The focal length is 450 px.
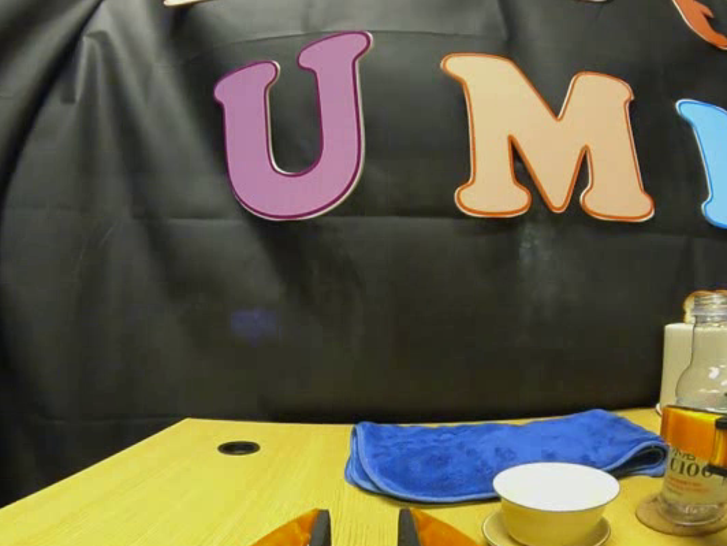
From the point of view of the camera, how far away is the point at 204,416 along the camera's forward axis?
0.60m

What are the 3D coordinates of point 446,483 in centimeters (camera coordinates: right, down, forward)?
(7.2, 20.4, 33.0)

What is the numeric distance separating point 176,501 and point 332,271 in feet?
1.30

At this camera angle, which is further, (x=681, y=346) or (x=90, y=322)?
(x=90, y=322)

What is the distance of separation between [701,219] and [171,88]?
950 mm

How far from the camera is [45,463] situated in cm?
48.1

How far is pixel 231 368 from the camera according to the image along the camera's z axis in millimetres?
601

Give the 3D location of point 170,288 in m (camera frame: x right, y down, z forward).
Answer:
(-0.290, 0.019, 0.612)

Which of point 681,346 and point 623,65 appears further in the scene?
point 623,65

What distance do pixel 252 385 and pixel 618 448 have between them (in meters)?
0.49

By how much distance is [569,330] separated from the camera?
0.59 meters

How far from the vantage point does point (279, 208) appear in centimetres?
61.4

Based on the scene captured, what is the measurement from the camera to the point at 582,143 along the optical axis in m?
0.61

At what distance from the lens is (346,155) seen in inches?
21.74

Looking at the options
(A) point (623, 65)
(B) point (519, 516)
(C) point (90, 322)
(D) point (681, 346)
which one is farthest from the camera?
(A) point (623, 65)

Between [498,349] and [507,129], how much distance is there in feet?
1.23

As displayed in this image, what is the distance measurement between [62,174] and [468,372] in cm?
72.3

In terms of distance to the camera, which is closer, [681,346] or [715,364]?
[715,364]

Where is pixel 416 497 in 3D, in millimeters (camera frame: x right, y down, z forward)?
(44, 208, 314)

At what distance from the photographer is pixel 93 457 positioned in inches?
20.88

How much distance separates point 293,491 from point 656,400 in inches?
23.41

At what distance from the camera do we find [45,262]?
1.772 feet

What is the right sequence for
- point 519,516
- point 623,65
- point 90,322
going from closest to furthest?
point 519,516, point 90,322, point 623,65
